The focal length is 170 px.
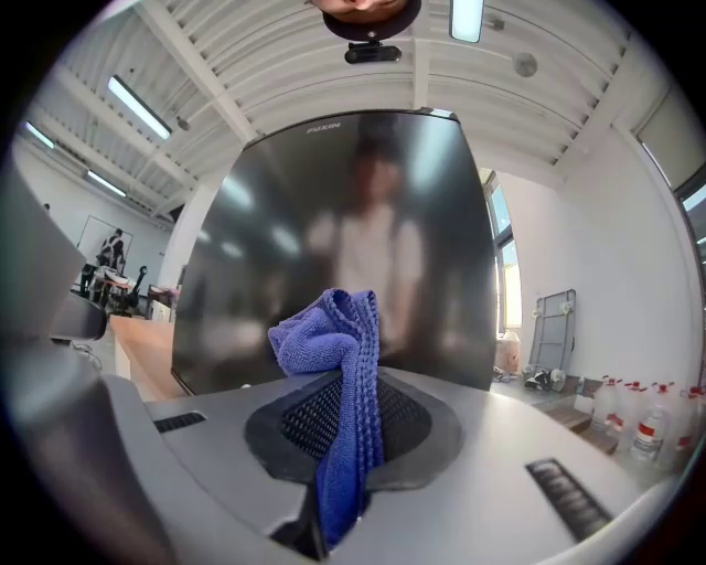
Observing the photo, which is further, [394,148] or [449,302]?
[394,148]

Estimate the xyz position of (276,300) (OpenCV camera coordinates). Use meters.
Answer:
(-0.077, 0.015, 0.145)

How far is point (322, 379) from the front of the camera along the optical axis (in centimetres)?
9.0

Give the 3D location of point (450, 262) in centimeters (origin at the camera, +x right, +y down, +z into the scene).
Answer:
(7.6, -1.9, 12.8)

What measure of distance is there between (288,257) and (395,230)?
104 mm

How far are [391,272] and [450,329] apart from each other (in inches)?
2.57

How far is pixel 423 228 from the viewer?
0.139 metres

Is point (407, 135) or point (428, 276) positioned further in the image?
point (407, 135)

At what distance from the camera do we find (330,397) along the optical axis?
8.3 cm

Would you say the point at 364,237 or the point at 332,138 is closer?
the point at 364,237

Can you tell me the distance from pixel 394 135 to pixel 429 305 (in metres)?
0.228

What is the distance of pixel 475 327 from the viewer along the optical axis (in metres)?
0.114

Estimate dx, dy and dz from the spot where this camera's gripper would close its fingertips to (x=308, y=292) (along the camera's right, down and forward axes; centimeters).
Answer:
(-3.7, -4.6, 3.5)

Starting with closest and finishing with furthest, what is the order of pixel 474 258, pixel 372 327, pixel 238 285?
1. pixel 372 327
2. pixel 474 258
3. pixel 238 285

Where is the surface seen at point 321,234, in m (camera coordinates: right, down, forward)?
(-0.035, -0.048, 0.153)

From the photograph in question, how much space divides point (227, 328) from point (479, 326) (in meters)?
0.238

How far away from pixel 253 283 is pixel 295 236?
6.4 centimetres

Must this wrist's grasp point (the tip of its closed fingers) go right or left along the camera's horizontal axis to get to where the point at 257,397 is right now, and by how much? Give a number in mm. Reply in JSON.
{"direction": "left", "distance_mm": 36}

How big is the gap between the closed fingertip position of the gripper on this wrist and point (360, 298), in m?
0.045

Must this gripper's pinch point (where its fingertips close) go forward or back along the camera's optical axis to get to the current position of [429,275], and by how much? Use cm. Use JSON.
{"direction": "forward", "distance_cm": 2.2}

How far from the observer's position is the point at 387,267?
0.135m

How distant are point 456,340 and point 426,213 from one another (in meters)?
0.113

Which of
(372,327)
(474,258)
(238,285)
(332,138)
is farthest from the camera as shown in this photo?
(332,138)

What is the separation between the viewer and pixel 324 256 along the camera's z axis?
14.6 cm

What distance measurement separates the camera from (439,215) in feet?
0.459

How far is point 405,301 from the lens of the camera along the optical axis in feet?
0.417

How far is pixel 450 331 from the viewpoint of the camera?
0.382 ft
